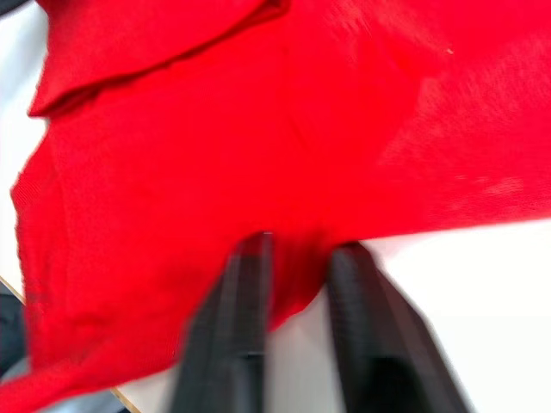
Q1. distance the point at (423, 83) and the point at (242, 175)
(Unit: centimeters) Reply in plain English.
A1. They're about 6.1 centimetres apart.

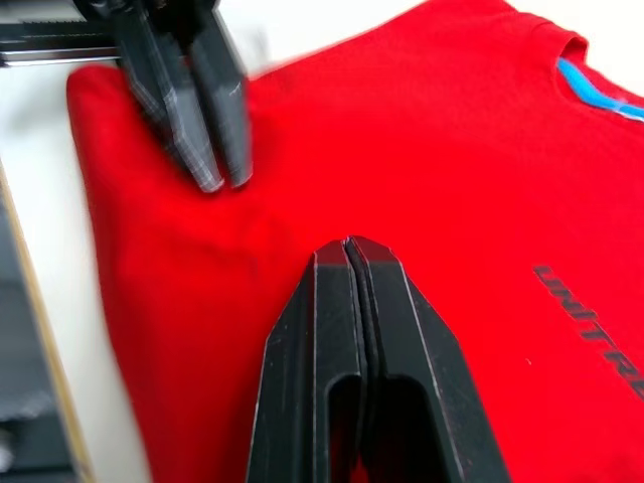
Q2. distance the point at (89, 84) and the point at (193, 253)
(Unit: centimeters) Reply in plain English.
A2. They're about 7.4 centimetres apart.

